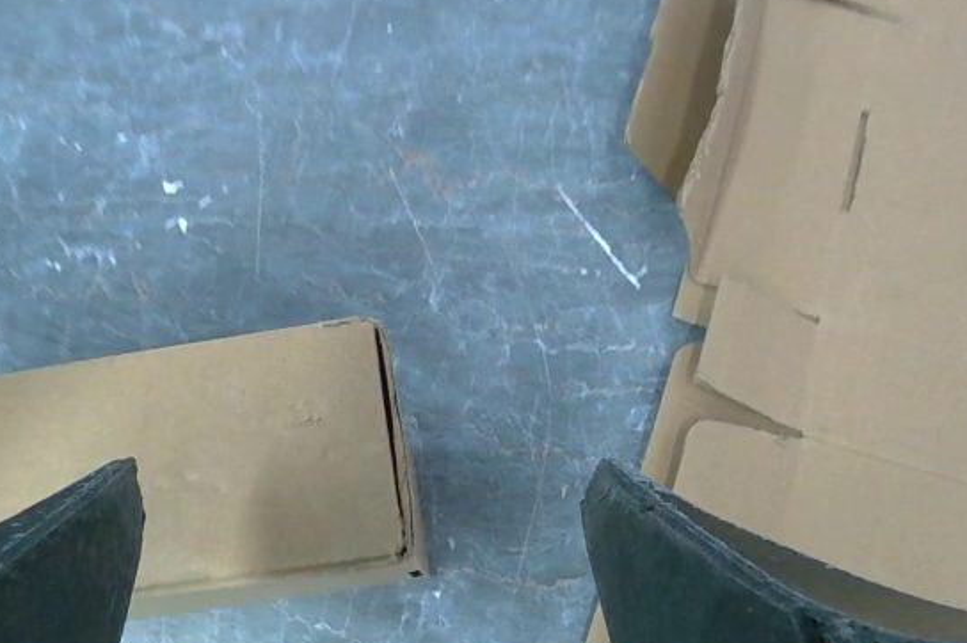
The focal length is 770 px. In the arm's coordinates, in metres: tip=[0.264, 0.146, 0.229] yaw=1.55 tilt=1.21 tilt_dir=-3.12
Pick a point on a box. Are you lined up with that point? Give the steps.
Box: pixel (903, 208)
Spot straight below the gripper: (376, 501)
Gap right in the picture ≈ 0.245 m
Gap up in the picture ≈ 0.170 m
Picture right, in the arm's axes = (cos(yaw), sin(yaw)) = (cos(1.55), sin(1.55)) = (0.021, 1.000)
Picture up, in the arm's axes = (-sin(yaw), cos(yaw)) = (-1.000, 0.021)
Move = gap right × picture right + gap up × picture up = 0.245 × (0.021, 1.000) + 0.170 × (-1.000, 0.021) = (-0.165, 0.249) m
Target = tip + move = (0.264, 0.146) + (-0.165, 0.249) = (0.099, 0.395) m
Length of the move = √((-0.165)² + 0.249²) = 0.299 m
Lined up (within 0.02 m)? 0.299 ≥ 0.02, so no
